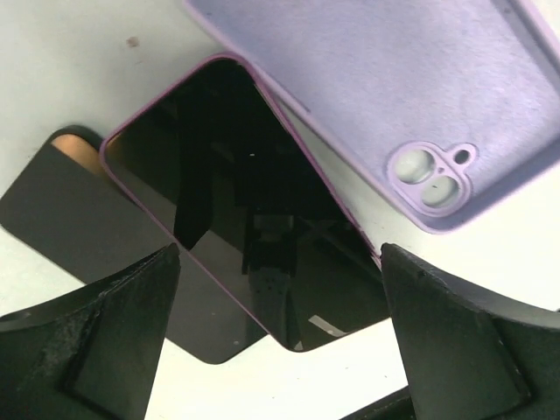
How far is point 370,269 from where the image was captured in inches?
6.41

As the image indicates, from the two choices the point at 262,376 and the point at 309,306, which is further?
the point at 262,376

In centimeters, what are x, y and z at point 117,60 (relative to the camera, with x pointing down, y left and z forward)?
(-5.8, 6.3, 12.9)

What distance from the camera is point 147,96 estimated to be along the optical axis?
13.6cm

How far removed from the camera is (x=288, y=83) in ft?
0.430

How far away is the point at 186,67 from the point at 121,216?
0.074 m

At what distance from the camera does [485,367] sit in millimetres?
72

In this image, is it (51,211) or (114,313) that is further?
(51,211)

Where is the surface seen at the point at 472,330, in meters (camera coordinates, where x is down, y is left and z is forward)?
(0.027, -0.043, 0.077)

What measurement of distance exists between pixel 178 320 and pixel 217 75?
0.445 feet

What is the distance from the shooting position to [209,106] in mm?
123

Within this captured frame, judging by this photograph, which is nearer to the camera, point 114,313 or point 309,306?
point 114,313

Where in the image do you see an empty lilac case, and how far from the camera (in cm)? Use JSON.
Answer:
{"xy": [377, 78], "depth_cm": 12.8}

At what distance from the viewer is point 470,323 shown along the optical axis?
0.077m

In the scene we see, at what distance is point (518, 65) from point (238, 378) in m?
0.224

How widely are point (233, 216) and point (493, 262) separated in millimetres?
132

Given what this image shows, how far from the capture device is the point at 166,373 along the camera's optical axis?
0.738 ft

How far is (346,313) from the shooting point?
0.585ft
